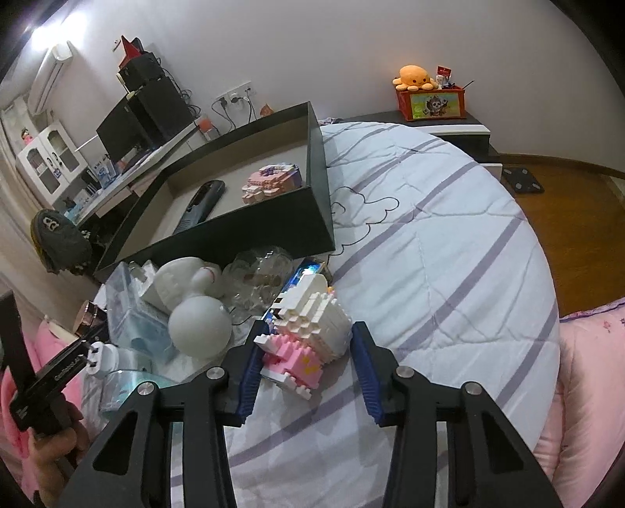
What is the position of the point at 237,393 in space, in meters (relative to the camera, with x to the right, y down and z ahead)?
(-0.023, 0.042, 0.070)

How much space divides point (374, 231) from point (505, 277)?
9.9 centimetres

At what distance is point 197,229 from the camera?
0.154 m

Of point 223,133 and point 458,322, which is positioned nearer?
point 458,322

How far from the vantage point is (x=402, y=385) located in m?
0.068

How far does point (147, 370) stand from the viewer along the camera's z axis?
15.6 cm

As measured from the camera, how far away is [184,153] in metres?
1.059

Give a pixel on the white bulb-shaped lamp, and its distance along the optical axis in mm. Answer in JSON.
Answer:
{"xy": [199, 324], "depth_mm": 136}

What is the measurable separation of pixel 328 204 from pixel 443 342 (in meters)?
0.133

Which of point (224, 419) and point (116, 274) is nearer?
point (224, 419)

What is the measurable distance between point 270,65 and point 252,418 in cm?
142.9

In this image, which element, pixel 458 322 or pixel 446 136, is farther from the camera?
pixel 446 136

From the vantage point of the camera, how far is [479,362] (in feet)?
0.303

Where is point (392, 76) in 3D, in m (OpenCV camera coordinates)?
(0.442, -1.002, 0.903)

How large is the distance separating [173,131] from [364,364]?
1434 mm

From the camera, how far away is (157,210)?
32.8 centimetres

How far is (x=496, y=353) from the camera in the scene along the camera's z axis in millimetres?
90

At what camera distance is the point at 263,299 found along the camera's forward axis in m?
0.150
